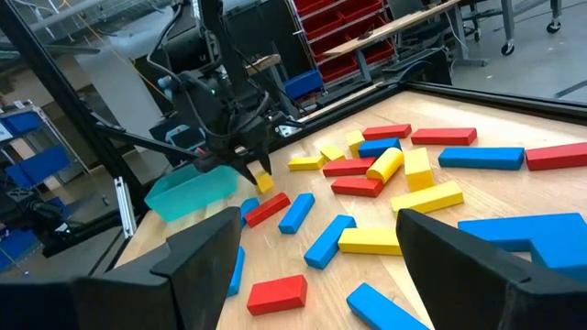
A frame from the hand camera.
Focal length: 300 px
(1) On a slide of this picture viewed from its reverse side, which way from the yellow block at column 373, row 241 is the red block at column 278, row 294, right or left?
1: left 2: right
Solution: 2: right
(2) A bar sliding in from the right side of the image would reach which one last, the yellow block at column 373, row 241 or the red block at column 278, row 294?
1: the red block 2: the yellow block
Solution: 1: the red block
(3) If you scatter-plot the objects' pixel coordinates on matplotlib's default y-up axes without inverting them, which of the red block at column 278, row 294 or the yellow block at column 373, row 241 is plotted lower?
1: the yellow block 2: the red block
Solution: 1: the yellow block
